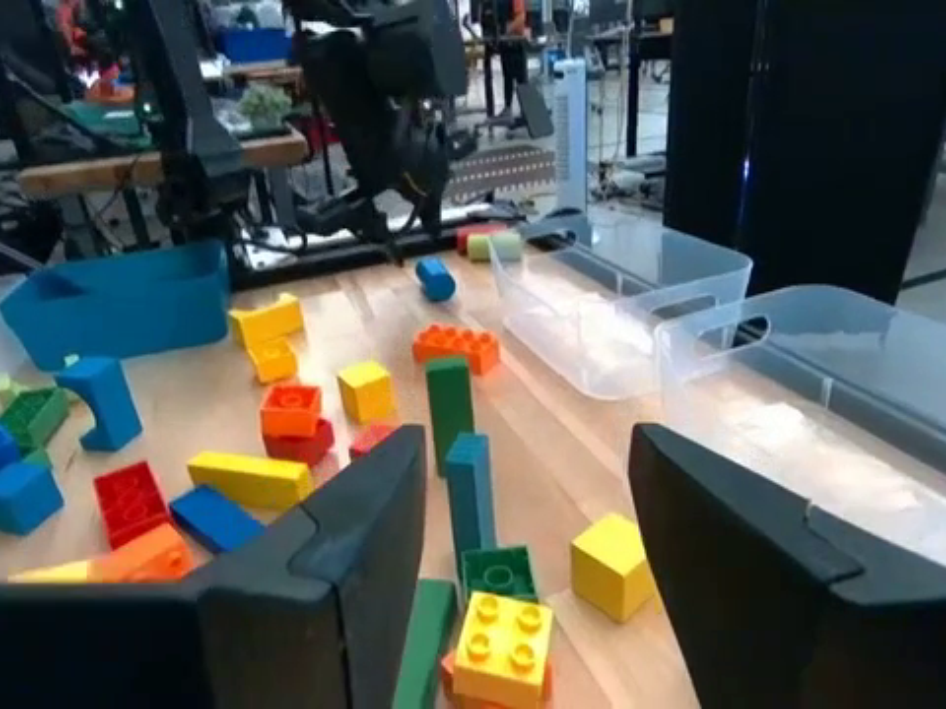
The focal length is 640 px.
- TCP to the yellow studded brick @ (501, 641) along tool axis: 8.9 cm
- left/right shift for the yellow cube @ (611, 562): 5.3 cm right
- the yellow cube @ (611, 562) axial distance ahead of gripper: 13.7 cm
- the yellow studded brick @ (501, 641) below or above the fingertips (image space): below
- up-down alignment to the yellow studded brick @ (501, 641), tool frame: 12.6 cm down
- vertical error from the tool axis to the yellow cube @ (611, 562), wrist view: 12.9 cm down
